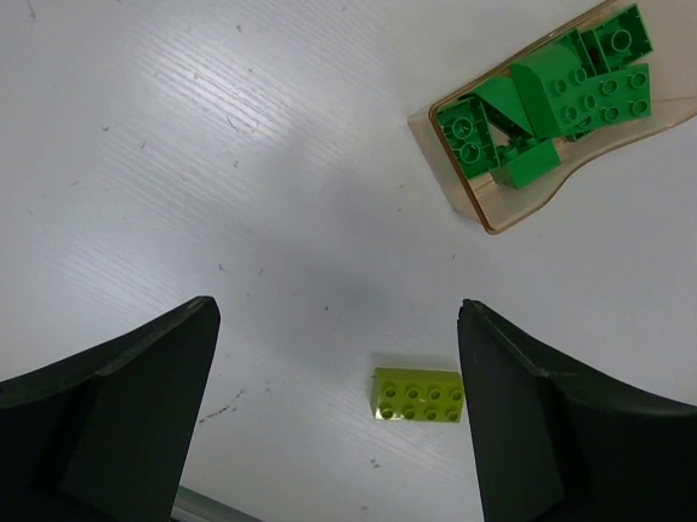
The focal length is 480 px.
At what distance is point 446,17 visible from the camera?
0.296m

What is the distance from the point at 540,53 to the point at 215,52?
0.628 ft

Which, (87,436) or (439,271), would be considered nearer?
(87,436)

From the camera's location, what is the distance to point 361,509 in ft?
1.222

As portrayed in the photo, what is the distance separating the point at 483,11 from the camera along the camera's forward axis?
29.7cm

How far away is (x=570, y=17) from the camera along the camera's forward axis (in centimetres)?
30.4

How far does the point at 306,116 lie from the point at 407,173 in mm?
76

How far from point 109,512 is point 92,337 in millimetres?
259

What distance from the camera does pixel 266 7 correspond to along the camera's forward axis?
0.927 ft

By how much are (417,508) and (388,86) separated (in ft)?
1.046

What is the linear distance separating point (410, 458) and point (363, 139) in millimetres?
241

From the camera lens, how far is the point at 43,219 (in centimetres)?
29.5

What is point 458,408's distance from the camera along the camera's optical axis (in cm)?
33.9

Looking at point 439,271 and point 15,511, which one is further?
point 439,271

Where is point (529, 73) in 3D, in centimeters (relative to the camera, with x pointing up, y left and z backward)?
(10.5, -10.1, -26.4)

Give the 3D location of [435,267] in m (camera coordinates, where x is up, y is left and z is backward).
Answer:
(-0.004, -0.061, -0.333)

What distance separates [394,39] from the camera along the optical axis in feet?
0.968

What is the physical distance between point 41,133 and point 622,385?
323 millimetres

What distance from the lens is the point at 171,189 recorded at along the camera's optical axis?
300mm

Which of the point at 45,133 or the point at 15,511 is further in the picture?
the point at 45,133

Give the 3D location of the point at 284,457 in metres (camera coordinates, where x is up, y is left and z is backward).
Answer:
(-0.146, 0.048, -0.353)
